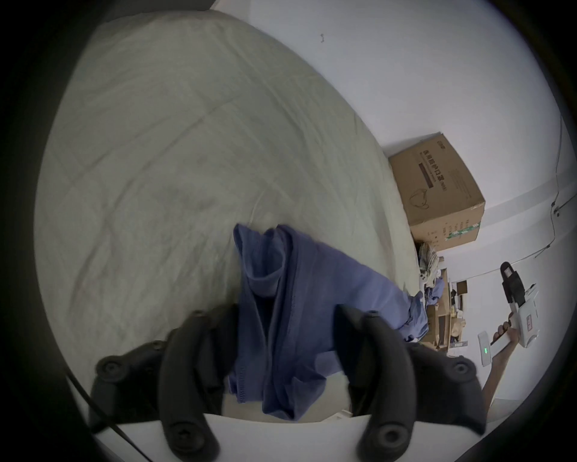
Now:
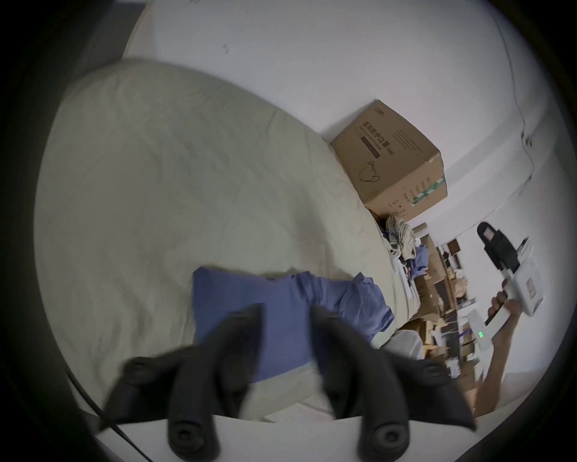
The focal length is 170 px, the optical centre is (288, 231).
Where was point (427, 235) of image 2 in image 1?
[445, 270]
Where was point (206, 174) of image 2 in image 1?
[331, 164]
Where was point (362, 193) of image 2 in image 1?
[410, 216]
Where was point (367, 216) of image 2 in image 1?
[411, 238]
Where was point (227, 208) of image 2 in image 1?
[348, 205]
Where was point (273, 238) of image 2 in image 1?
[371, 242]
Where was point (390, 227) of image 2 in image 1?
[422, 254]
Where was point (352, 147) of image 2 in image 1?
[408, 169]
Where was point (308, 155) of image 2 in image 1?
[380, 168]
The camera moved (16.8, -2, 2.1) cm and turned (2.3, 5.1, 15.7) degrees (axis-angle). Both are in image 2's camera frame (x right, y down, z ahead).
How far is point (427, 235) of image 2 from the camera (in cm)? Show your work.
In image 1: (445, 270)
Lens distortion: too large to triangulate
Estimated depth ≈ 138.9 cm
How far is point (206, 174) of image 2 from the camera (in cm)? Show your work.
In image 1: (331, 164)
Lens distortion: too large to triangulate
Estimated depth ≈ 28.0 cm
